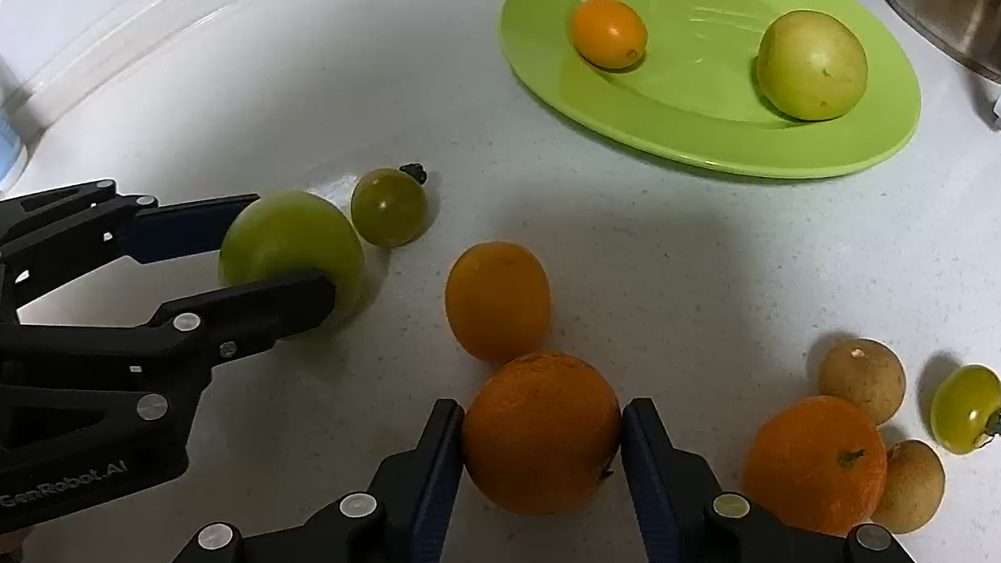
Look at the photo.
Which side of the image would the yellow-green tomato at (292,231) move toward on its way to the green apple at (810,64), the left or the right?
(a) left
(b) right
b
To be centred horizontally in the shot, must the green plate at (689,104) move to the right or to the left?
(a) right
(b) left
b
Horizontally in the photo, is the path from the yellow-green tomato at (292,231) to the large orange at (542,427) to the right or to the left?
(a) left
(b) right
b
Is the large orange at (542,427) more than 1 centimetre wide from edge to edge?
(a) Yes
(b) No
a
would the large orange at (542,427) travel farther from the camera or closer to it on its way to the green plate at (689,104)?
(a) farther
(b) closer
a
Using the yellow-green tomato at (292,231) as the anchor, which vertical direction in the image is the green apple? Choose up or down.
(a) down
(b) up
b
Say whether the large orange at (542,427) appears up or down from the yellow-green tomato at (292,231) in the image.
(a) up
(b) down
b
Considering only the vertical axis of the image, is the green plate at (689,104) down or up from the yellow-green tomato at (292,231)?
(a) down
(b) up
b
